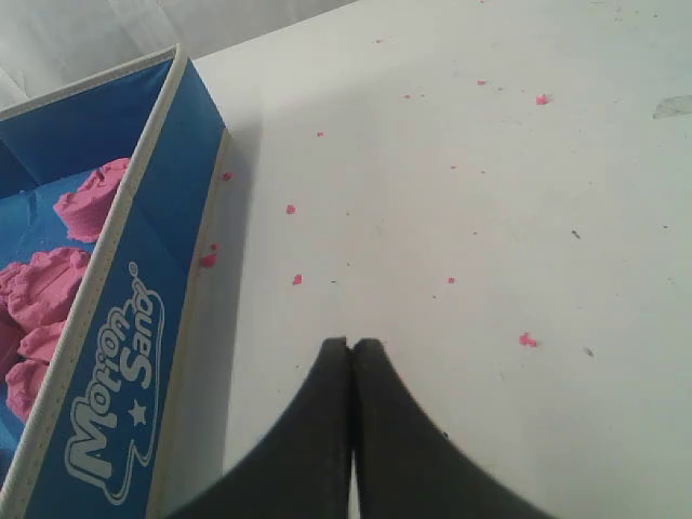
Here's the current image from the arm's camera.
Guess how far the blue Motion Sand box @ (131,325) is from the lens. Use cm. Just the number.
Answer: 27
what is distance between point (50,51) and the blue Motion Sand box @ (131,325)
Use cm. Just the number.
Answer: 65
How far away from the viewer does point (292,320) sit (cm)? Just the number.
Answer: 31
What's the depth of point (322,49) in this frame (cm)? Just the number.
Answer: 59
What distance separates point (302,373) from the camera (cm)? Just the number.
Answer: 28
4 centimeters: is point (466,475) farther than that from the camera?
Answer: yes
